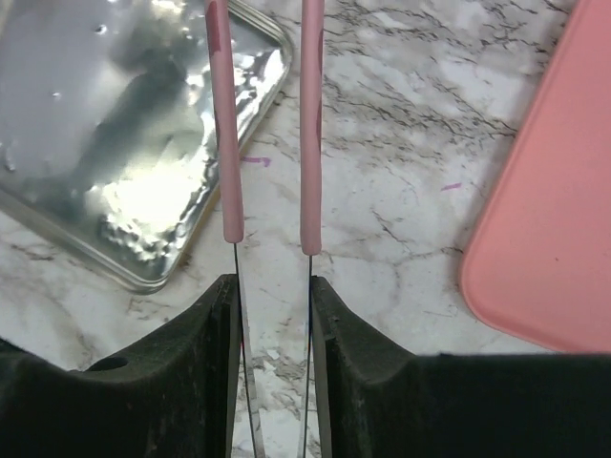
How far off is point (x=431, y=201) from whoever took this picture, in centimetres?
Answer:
It's 25.3 centimetres away.
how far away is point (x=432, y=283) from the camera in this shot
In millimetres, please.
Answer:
Estimated at 260 millimetres.
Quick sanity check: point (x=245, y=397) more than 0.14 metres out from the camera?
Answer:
Yep
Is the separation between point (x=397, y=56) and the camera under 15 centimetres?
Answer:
Nope
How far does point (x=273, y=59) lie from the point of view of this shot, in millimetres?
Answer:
That's 245 millimetres.
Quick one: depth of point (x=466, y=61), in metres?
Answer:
Around 0.241 metres.
